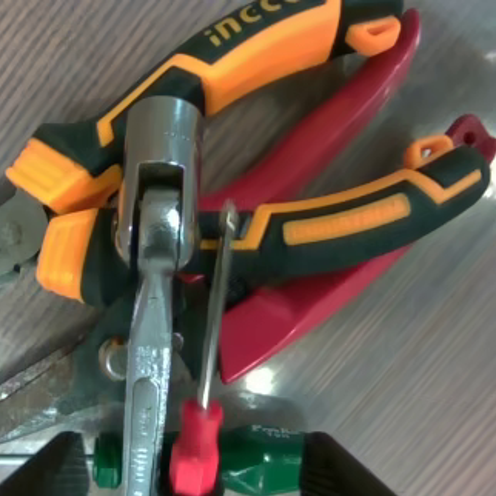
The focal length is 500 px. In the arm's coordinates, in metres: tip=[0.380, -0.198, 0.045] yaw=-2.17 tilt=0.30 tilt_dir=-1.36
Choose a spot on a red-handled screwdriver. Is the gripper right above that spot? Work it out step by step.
Red-handled screwdriver: at (194, 456)
Where the gripper would land: (176, 404)
Gap right in the picture ≈ 0.005 m
Gap up in the picture ≈ -0.016 m
Picture right, in the arm's axes = (cos(yaw), sin(yaw)) = (cos(-2.17), sin(-2.17)) = (-0.564, -0.826)
Picture up, in the arm's axes = (-sin(yaw), cos(yaw)) = (0.826, -0.564)
Move = gap right × picture right + gap up × picture up = 0.005 × (-0.564, -0.826) + (-0.016) × (0.826, -0.564) = (-0.016, 0.005) m
Goal = tip + move = (0.380, -0.198) + (-0.016, 0.005) = (0.364, -0.193) m
Distance to move = √((-0.016)² + 0.005²) = 0.017 m
Lined up (within 0.02 m)? 0.017 < 0.02, so yes
